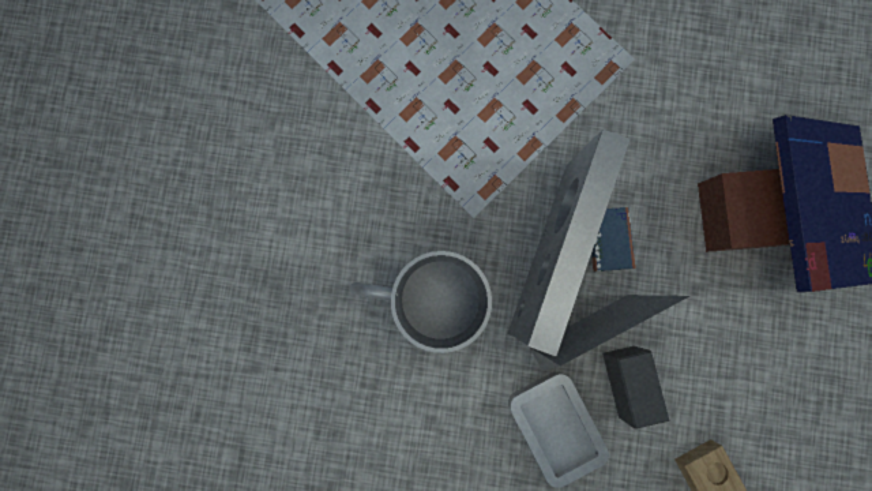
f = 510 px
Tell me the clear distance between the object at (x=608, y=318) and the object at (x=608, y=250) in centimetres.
2.2
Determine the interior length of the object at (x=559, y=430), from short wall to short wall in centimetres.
6.6
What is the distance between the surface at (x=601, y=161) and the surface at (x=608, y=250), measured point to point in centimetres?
11.2
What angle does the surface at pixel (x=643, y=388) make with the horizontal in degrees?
0
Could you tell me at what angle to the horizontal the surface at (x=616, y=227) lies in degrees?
0
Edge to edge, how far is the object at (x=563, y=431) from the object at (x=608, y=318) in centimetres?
0.5
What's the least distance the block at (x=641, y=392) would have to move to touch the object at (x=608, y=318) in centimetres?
1.0
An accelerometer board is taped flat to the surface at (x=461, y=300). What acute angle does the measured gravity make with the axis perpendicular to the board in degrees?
0
